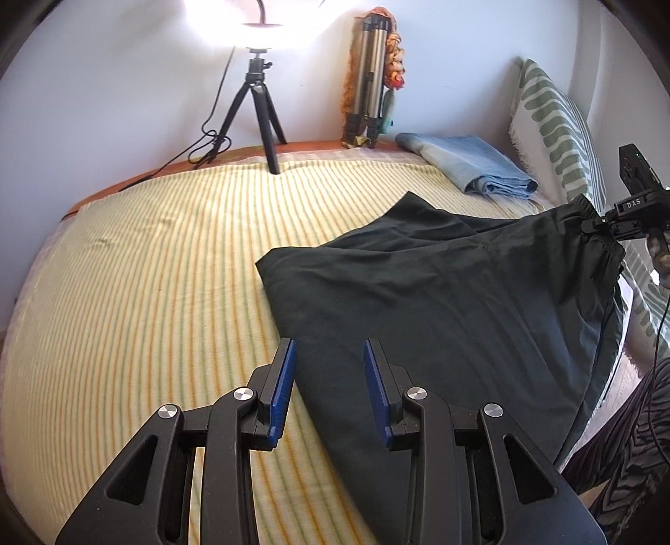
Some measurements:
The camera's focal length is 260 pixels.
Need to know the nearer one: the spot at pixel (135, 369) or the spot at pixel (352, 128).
spot at pixel (135, 369)

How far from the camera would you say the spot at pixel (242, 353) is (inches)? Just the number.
6.7

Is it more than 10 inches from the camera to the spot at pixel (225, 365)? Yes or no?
No.

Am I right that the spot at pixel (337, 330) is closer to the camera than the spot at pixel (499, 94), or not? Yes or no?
Yes.

